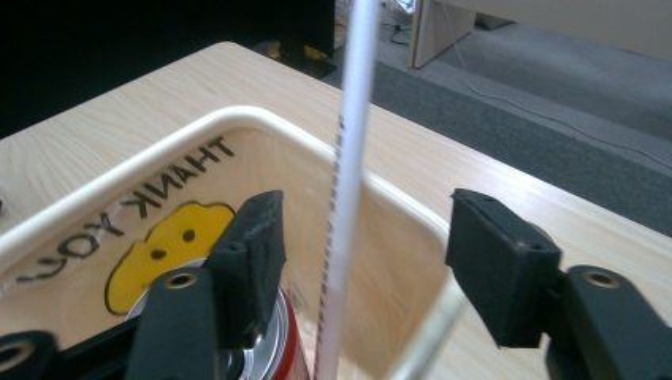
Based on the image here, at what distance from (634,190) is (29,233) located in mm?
1515

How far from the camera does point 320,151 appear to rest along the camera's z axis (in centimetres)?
17.3

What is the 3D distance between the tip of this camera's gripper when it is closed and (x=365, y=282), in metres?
0.108

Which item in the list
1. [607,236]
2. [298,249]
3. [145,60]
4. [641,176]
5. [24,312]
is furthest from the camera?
[641,176]

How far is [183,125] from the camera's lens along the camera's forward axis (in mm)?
430

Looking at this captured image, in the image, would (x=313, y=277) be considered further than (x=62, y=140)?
No

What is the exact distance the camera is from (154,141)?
41.2 centimetres

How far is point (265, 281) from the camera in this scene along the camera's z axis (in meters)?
0.074

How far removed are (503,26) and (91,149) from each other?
2169 millimetres

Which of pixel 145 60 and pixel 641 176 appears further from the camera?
pixel 641 176

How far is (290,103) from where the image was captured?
17.87 inches

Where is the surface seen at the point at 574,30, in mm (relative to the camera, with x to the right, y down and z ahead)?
(856, -571, 1224)

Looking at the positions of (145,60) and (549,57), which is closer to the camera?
(145,60)

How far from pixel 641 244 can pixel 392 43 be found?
5.764 ft

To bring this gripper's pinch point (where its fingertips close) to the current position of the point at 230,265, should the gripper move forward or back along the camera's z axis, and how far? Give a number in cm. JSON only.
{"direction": "back", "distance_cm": 4.6}

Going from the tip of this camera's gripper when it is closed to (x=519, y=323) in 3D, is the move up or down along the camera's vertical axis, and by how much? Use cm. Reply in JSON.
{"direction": "down", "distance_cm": 2.2}

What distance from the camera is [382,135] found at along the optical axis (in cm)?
40.7

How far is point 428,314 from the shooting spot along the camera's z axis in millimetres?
117

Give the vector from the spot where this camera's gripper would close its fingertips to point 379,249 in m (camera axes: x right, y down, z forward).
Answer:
(0.014, 0.024, 0.066)

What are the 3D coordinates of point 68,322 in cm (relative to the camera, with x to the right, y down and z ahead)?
(-13.5, 6.7, 17.3)

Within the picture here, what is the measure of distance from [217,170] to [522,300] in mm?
177

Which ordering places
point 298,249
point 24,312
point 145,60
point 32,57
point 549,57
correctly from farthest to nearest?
point 549,57, point 145,60, point 32,57, point 298,249, point 24,312

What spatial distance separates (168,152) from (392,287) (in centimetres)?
13.8

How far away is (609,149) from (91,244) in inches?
63.06

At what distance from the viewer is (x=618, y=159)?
1243 mm

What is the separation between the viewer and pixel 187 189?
197 mm

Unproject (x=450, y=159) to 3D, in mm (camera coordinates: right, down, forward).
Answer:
(126, -34, 377)
